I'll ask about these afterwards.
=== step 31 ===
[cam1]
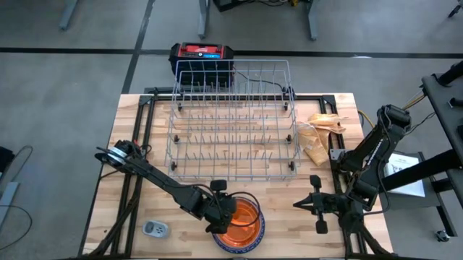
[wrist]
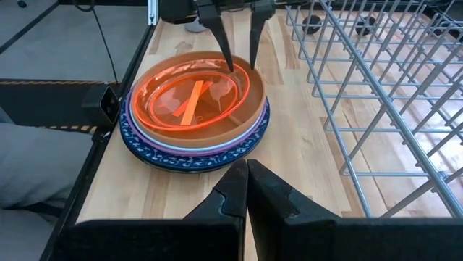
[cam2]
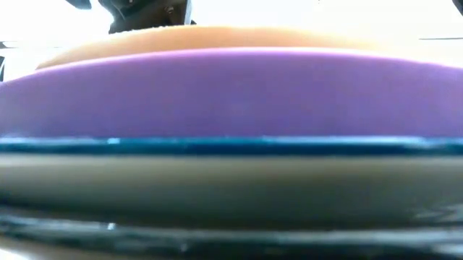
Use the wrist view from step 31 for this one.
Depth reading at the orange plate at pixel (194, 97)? 33.1 cm
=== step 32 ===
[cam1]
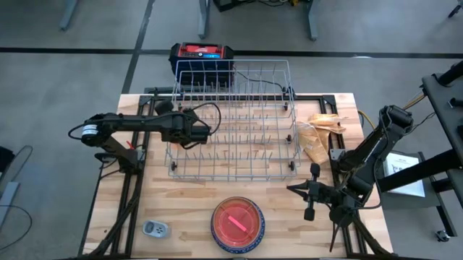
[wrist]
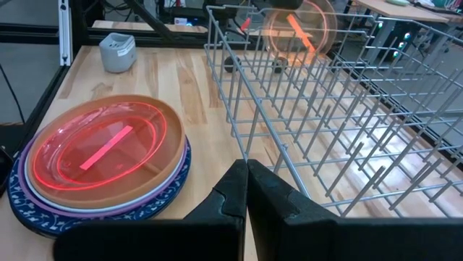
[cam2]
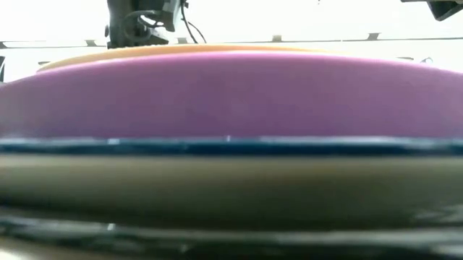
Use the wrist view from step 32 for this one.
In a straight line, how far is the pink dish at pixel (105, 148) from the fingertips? 25.7 cm
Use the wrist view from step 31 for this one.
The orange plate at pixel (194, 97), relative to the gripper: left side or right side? Left
